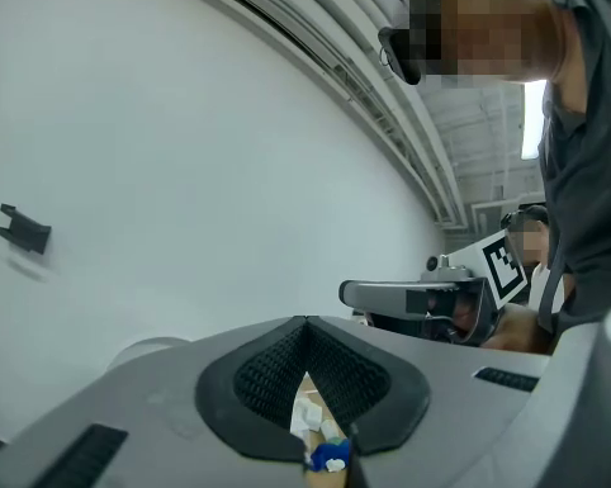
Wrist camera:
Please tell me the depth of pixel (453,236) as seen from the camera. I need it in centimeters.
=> Around 351 centimeters
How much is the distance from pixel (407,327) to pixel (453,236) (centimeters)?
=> Around 450 centimeters
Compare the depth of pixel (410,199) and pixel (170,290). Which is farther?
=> Pixel (410,199)
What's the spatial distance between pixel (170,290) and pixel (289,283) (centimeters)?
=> Around 52 centimeters
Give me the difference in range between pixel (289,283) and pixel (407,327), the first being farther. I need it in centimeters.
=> Around 74 centimeters
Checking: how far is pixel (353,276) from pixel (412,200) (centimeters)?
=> Around 152 centimeters
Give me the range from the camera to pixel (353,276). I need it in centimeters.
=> Around 127 centimeters
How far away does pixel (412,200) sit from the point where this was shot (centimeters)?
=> Around 215 centimeters
